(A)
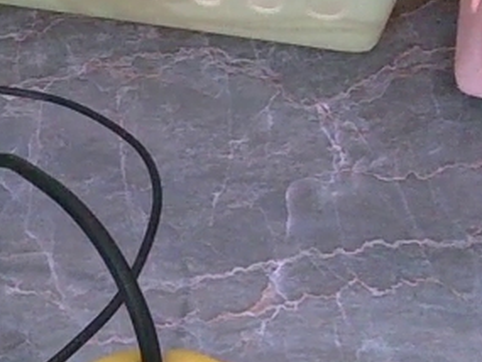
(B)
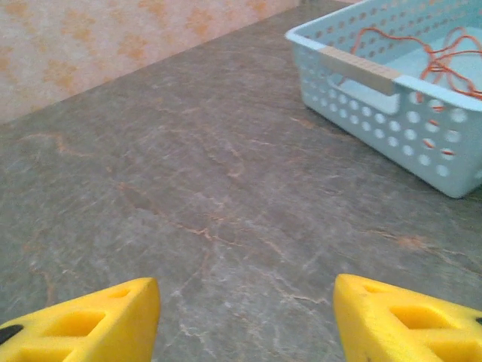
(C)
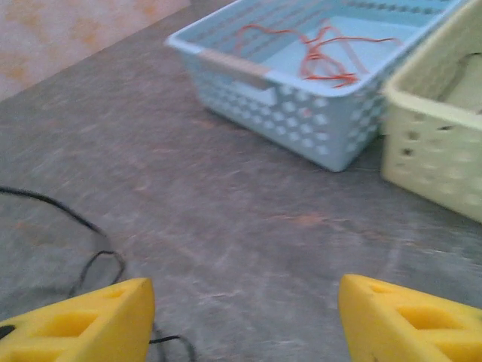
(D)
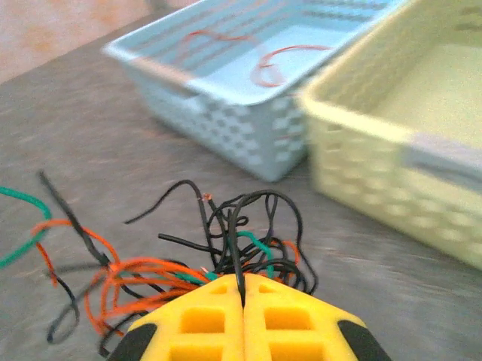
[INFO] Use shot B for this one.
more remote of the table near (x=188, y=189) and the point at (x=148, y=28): The point at (x=148, y=28)
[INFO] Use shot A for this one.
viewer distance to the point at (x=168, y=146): 170 millimeters
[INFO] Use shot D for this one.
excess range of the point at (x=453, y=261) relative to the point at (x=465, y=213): 30 millimeters
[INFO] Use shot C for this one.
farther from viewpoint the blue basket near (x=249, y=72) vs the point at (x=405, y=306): The blue basket near (x=249, y=72)
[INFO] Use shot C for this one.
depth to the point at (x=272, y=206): 234 millimeters
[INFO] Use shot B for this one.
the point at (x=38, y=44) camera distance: 499 millimeters
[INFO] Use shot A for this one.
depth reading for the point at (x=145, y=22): 179 millimeters
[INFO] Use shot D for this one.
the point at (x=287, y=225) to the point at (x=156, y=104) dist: 184 millimeters
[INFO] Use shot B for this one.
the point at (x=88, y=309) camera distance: 71 millimeters
